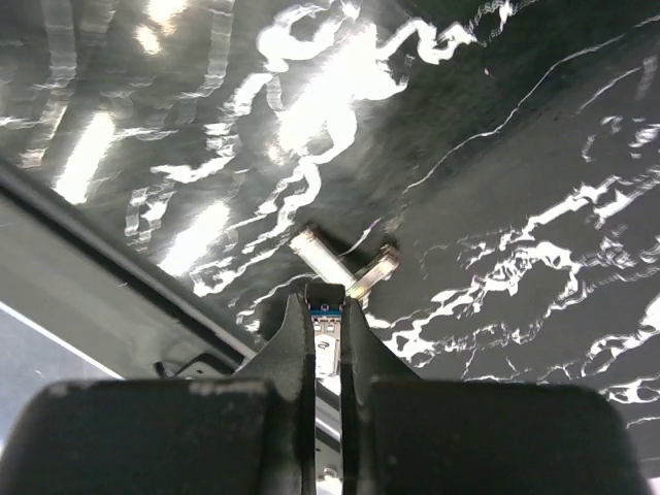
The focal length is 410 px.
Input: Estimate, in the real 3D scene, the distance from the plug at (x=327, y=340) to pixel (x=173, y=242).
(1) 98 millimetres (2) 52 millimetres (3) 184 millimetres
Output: 3
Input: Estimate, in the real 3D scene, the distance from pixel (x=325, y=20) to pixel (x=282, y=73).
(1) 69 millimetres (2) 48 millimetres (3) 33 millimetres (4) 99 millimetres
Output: 3
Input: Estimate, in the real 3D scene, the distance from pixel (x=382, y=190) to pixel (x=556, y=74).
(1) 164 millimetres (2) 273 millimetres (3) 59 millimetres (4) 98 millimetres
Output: 4
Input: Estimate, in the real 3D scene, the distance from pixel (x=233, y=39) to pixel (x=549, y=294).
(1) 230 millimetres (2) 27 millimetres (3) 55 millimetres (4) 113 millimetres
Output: 1
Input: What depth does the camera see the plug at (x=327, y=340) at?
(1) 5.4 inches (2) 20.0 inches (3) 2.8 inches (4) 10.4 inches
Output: 1
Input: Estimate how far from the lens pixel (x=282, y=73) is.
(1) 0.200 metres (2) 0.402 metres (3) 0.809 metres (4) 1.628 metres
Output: 1
